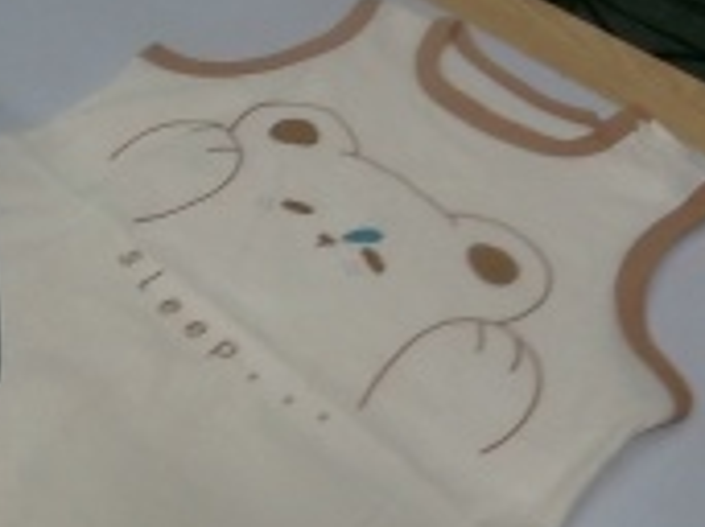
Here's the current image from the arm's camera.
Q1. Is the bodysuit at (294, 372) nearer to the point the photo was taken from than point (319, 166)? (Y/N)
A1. Y.

